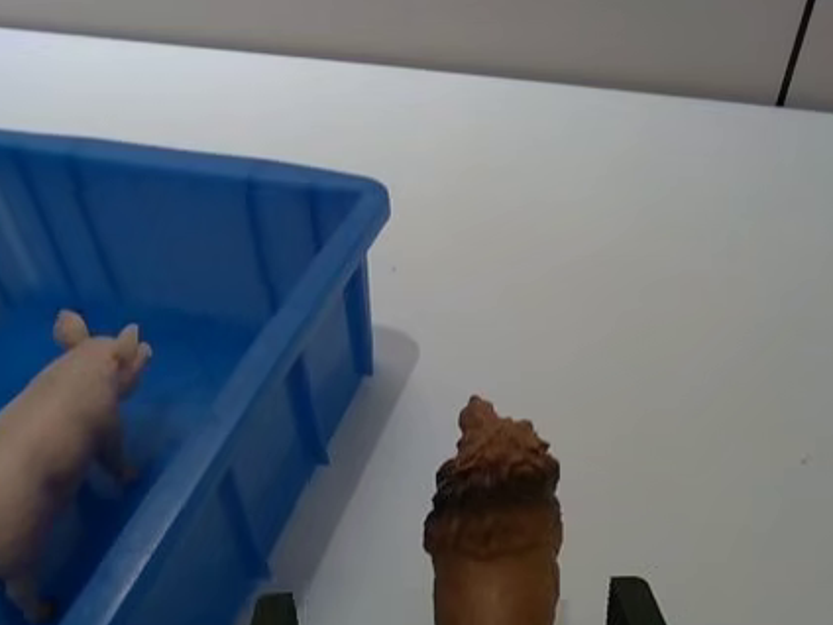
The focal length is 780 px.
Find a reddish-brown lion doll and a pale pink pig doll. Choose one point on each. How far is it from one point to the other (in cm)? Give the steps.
Reddish-brown lion doll: at (494, 559), depth ≈ 17.7 cm
Pale pink pig doll: at (32, 460), depth ≈ 20.9 cm
Difference in the image plane ≈ 12.4 cm
Depth difference = 20.9 − 17.7 = 3.2 cm
Straight-line distance = √(difference in the image plane² + depth difference²) = √(12.4² + 3.2²) = 12.8 cm
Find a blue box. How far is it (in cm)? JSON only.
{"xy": [297, 372], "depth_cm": 22.6}
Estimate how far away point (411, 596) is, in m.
0.234
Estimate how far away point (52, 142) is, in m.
0.289
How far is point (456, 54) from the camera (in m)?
0.499
